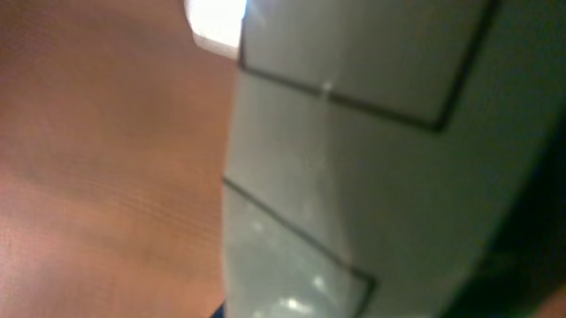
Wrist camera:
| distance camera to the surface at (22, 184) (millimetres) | 375 |
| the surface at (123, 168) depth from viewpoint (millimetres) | 402 |
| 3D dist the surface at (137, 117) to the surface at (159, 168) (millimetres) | 85 |
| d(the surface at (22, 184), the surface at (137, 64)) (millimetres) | 227 |
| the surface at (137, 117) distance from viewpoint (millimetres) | 424 |
